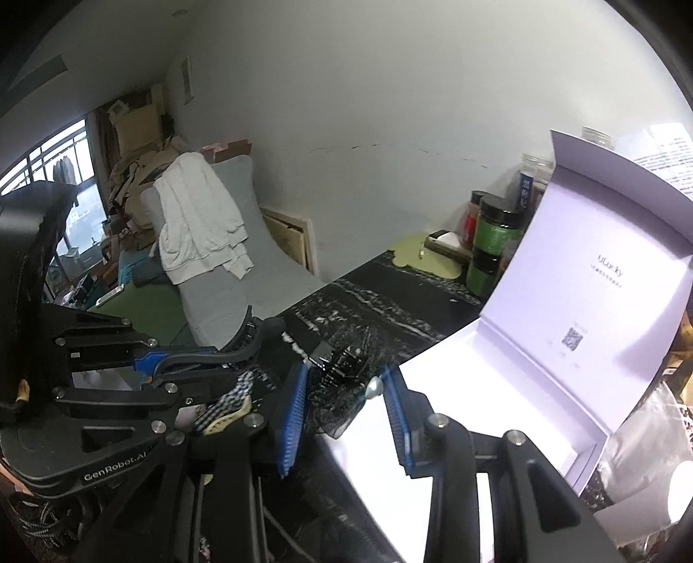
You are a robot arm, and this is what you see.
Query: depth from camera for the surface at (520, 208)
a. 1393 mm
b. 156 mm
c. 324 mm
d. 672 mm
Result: c
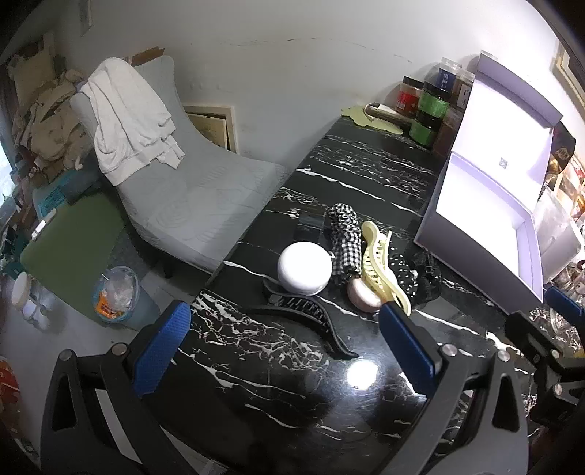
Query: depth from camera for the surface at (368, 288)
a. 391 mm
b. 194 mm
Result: b
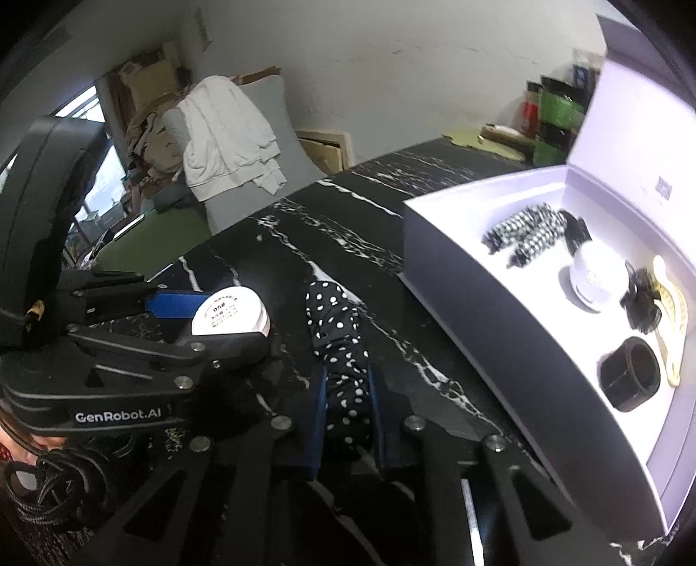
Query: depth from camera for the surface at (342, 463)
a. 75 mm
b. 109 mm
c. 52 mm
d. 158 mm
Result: b
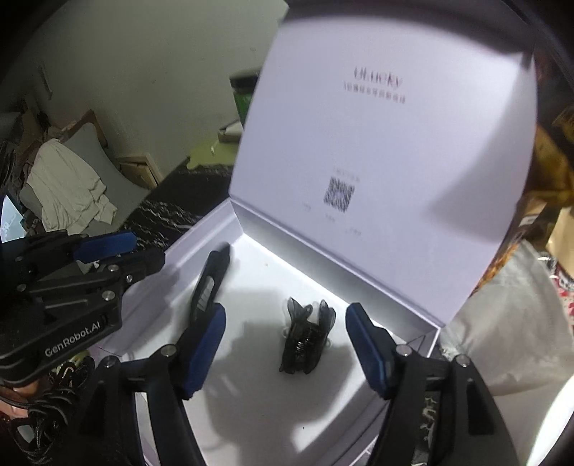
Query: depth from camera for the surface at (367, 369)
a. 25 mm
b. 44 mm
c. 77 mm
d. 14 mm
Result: c
